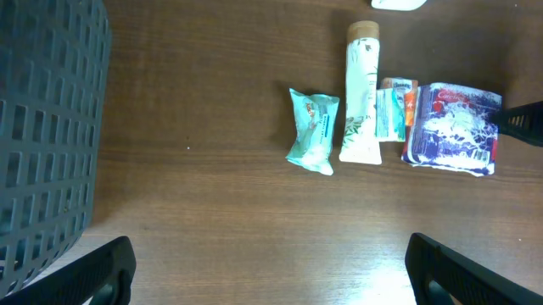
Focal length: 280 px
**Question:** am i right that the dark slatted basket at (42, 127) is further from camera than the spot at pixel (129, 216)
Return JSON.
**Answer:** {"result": false}

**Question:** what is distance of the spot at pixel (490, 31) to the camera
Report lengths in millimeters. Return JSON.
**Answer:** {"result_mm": 489}

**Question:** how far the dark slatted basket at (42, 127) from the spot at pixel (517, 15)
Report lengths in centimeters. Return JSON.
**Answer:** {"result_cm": 73.2}

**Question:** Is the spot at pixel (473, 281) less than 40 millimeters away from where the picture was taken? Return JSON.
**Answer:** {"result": false}

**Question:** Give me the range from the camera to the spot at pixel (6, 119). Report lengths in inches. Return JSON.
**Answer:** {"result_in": 7.7}

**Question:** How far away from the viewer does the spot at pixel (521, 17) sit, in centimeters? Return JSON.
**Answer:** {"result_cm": 49.8}

